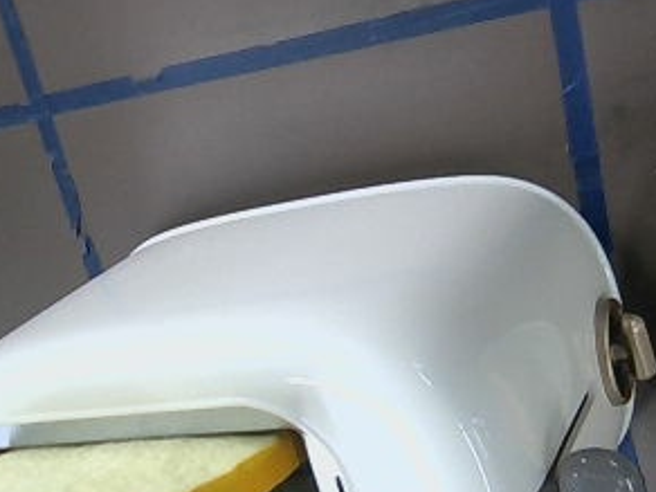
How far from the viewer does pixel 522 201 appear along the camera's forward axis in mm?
384

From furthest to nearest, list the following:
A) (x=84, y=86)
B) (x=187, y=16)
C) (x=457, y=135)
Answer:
(x=84, y=86) → (x=187, y=16) → (x=457, y=135)

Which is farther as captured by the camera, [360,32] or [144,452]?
[360,32]

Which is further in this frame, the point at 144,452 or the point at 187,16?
the point at 187,16

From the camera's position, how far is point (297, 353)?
0.291 m

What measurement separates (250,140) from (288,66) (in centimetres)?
3.8

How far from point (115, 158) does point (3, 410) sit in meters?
0.176

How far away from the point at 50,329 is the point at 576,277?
0.187 metres

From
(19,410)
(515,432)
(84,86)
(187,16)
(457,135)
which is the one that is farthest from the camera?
(84,86)

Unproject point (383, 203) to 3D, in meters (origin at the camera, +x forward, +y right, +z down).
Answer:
(0.409, 0.021, -0.016)

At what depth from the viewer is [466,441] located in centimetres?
28.1

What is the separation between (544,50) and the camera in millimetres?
395

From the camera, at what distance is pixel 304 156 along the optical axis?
44.9 cm

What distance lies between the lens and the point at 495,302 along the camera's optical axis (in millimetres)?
319

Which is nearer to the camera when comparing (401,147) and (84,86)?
(401,147)

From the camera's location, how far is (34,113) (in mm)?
498

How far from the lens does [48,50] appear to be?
48.3 cm

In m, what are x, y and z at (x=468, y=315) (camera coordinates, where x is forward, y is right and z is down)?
(0.306, 0.041, 0.021)

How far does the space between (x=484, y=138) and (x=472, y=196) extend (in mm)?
37

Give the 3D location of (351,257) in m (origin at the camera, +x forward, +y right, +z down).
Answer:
(0.347, 0.008, 0.004)

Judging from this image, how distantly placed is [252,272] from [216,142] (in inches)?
4.77

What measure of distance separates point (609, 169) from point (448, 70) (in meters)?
0.073

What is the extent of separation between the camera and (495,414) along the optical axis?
11.25 inches
